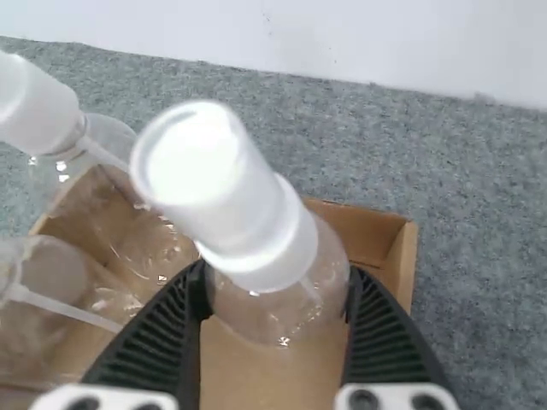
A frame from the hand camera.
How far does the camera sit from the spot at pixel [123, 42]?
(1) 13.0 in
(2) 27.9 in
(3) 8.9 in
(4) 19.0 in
1

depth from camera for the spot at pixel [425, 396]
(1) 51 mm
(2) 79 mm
2

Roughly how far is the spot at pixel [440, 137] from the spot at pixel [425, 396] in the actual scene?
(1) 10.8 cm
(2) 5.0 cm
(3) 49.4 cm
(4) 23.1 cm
4

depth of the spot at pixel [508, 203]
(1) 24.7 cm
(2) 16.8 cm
1

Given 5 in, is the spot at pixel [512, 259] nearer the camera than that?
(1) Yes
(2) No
2

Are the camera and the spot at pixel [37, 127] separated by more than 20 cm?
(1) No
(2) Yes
1

